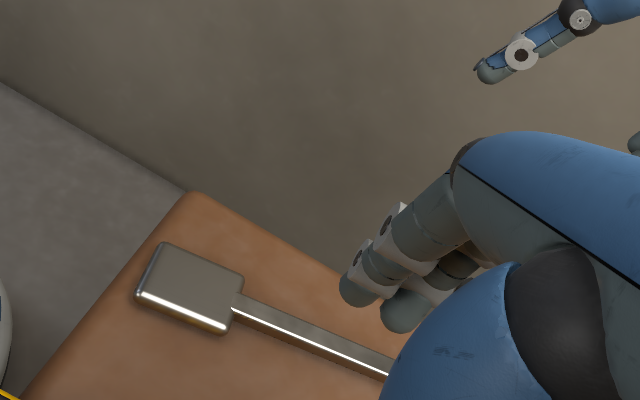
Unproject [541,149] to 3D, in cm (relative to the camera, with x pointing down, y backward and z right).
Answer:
(-1.4, -14.9, 6.0)

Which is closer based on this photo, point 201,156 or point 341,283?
point 341,283

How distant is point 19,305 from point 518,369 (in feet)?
4.404

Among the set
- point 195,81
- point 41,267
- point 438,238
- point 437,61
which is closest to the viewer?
point 438,238

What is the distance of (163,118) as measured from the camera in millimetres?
1529

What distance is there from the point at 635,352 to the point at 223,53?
4.453 ft

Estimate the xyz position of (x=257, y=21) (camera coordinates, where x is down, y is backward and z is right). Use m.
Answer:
(-0.417, -1.284, -0.146)

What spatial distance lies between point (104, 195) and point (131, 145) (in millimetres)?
182

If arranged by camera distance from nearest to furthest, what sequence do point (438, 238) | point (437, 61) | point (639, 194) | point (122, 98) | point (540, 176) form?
point (639, 194) → point (540, 176) → point (438, 238) → point (437, 61) → point (122, 98)

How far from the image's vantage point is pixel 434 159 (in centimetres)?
137.1

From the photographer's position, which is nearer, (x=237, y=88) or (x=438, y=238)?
(x=438, y=238)

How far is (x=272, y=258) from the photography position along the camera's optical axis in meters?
0.578

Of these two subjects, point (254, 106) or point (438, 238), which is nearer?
point (438, 238)

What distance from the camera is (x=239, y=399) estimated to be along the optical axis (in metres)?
0.461

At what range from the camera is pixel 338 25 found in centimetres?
123.6

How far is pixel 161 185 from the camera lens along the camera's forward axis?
1644 mm

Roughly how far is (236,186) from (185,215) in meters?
1.049

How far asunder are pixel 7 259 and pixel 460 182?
1357 millimetres

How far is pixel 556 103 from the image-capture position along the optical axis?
1.205 m

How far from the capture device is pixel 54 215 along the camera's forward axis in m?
1.414

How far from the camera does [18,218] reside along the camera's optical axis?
136.2cm

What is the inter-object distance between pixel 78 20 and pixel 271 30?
0.529m

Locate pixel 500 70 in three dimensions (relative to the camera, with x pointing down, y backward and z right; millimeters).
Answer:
(-120, -510, 168)
